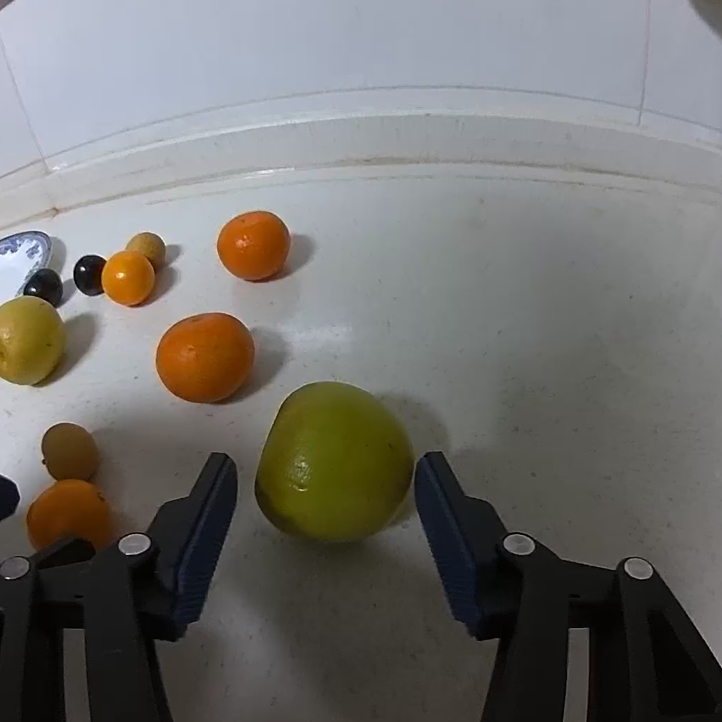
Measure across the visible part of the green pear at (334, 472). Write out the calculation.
Real span ~ 4.6 cm
Endpoints: (328, 542), (343, 383)
Apparent span = sqrt((343 - 328)**2 + (542 - 383)**2) = 160 px
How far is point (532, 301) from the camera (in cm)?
20.0
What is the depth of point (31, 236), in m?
0.330
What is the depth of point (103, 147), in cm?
34.9
